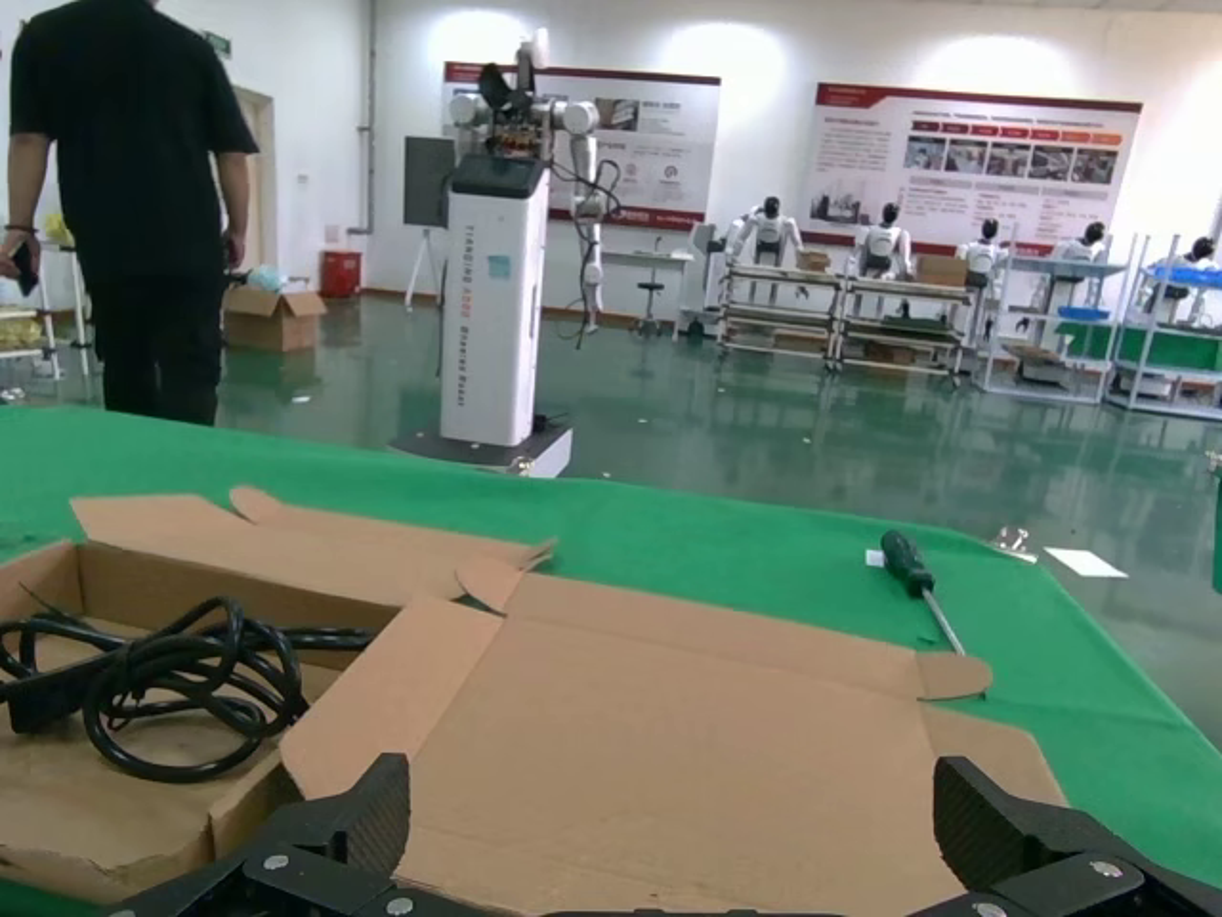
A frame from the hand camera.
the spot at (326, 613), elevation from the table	37 mm
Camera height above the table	279 mm
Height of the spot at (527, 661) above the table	55 mm
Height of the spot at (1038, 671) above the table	0 mm
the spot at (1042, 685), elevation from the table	0 mm
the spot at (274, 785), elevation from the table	52 mm
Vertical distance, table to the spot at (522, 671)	54 mm
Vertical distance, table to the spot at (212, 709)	17 mm
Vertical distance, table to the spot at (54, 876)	39 mm
